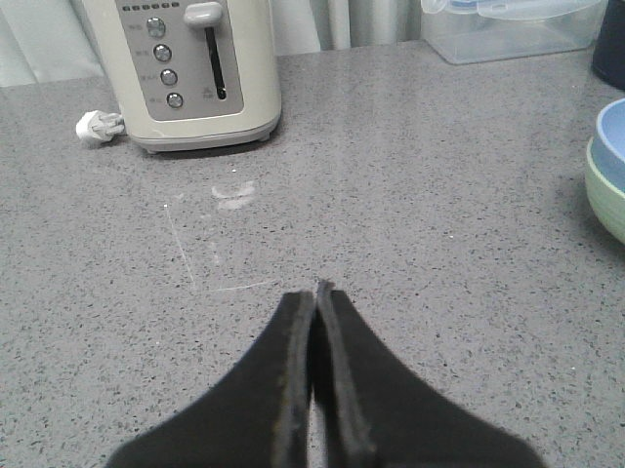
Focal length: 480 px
Query: From this vantage point, how far off is pixel column 335, row 402 in cm?
Result: Roughly 7.8 centimeters from the viewpoint.
Query: Any idea how far pixel column 335, row 402 is from pixel column 36, row 236 in cm?
Result: Looks like 37.9 centimeters.
Query: Taking 30 centimeters as the threshold, is pixel column 139, row 197 beyond it from the camera? True or false?
Result: true
Query: Figure out whether pixel column 160, row 323 or pixel column 576, row 136 is nearer the camera.
Result: The closer one is pixel column 160, row 323.
Query: Pixel column 36, row 236 is how far from the camera in cm?
Result: Looks like 38.4 centimeters.
Query: From where this photo was taken, how far away is pixel column 60, row 195 in cm?
Result: It's roughly 42.8 centimeters from the lens.
Query: What's the camera's distance to pixel column 573, row 155 in cm?
Result: The depth is 42.4 centimeters.
Query: Estimate the distance that separates pixel column 60, row 195 and pixel column 139, row 197. In cm, please.
Result: The distance is about 7.4 centimeters.
